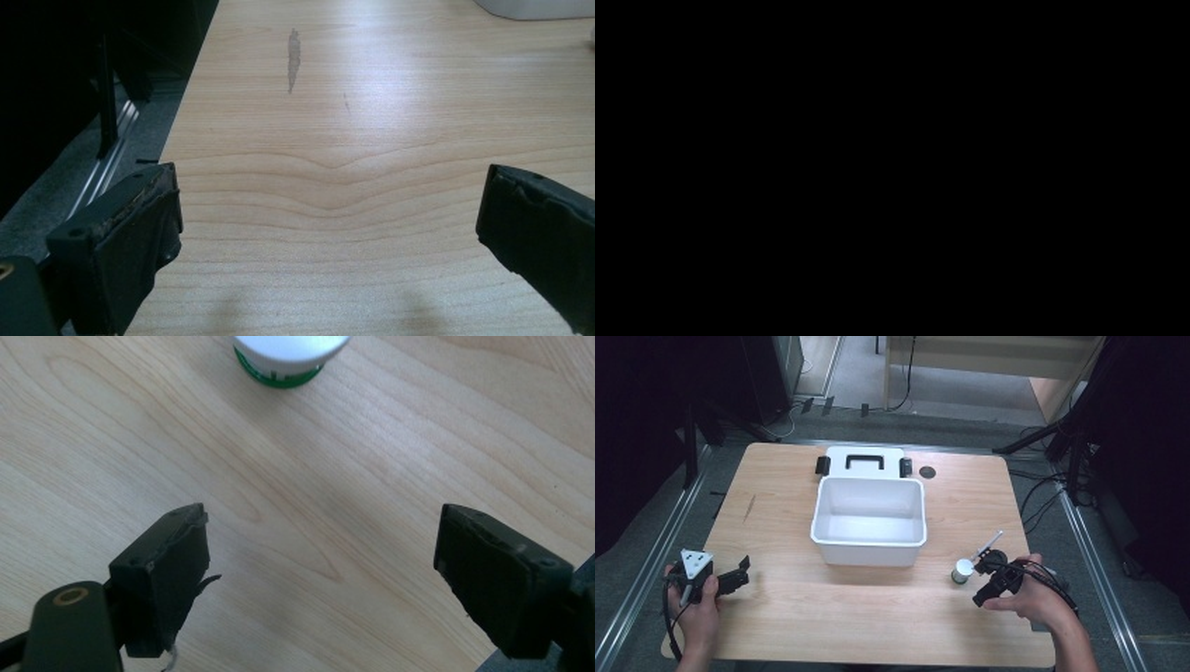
Is the container at <289, 353> more than 5 in from where the picture was taken?
Answer:
No
Is the spot at <351, 452> more than 3 in from where the picture was taken?
Answer:
Yes
Is the spot at <163, 412> more than 2.4 in from where the picture was taken?
Answer:
Yes
Is the spot at <472, 413> more than 3.2 in from where the picture was taken?
Answer:
Yes
Is the spot at <452, 377> more than 4 in from where the picture was taken?
Answer:
Yes
Is the spot at <317, 501> more than 10 in from where the picture was taken?
Answer:
No
